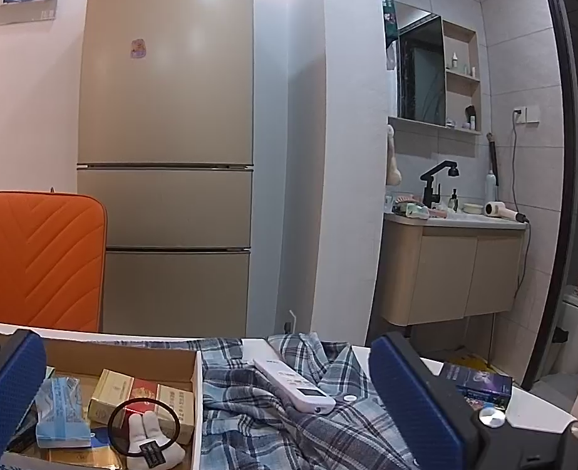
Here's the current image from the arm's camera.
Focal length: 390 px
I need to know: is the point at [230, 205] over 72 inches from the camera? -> No.
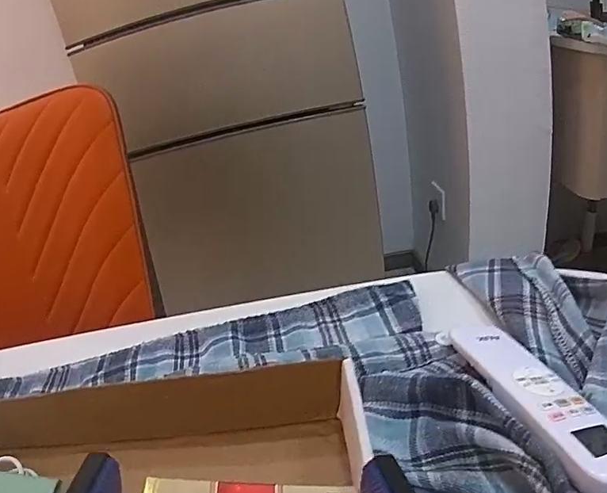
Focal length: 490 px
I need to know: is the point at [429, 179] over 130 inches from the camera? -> No.
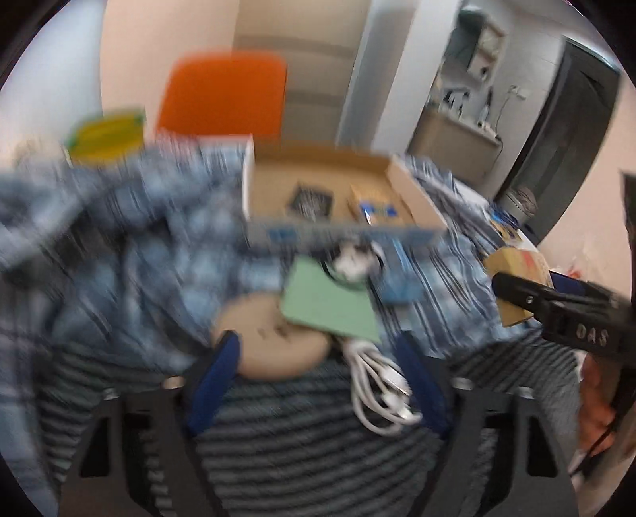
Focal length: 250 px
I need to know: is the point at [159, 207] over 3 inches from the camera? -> Yes.
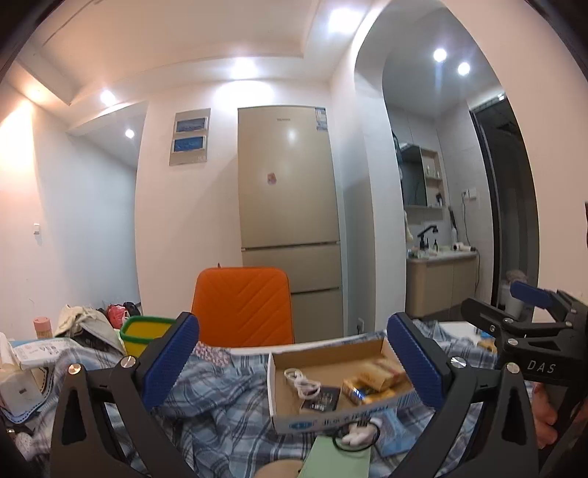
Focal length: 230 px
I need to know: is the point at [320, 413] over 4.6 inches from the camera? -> Yes.
